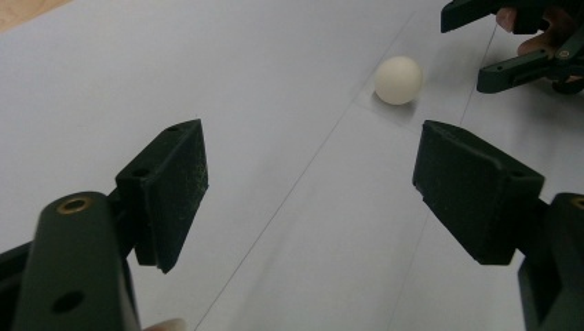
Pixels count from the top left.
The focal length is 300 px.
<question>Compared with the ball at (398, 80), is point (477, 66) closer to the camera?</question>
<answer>no</answer>
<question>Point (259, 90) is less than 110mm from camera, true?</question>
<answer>no</answer>
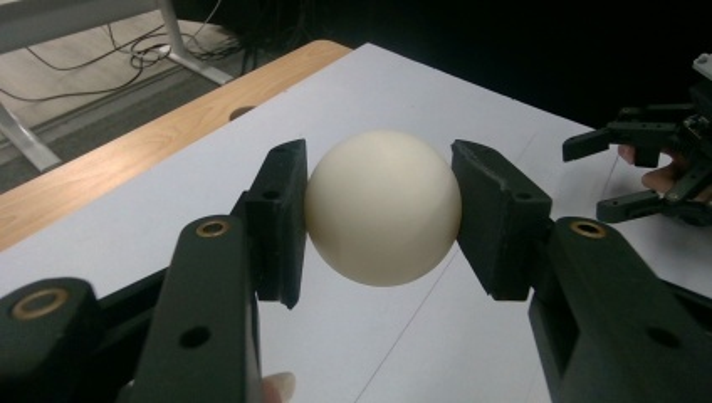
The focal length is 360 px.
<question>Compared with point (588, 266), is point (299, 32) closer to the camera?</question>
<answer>no</answer>
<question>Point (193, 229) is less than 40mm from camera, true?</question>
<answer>no</answer>
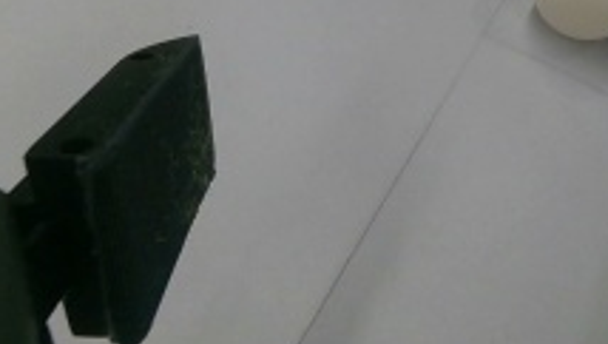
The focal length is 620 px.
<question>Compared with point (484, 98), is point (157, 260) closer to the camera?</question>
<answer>yes</answer>
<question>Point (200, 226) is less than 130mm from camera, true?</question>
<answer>no</answer>
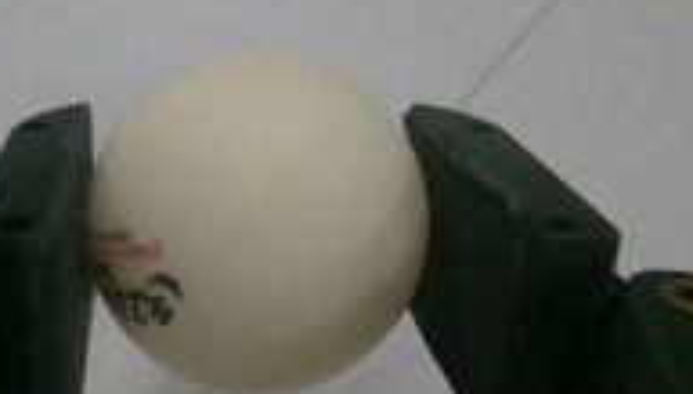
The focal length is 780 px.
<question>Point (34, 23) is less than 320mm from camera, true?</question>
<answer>yes</answer>
